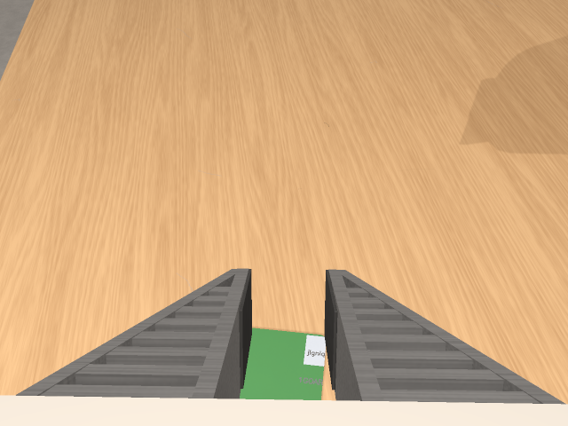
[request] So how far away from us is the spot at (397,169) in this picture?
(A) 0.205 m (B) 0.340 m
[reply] (B) 0.340 m
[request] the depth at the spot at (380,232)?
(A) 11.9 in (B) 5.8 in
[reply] (A) 11.9 in
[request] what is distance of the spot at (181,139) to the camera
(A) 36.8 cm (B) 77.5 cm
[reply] (A) 36.8 cm
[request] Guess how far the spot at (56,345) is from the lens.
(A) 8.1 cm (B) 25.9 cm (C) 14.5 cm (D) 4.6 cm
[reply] (B) 25.9 cm
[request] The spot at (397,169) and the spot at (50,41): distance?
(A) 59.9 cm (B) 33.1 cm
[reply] (B) 33.1 cm
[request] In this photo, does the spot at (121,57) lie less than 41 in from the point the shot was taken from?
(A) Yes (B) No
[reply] (A) Yes
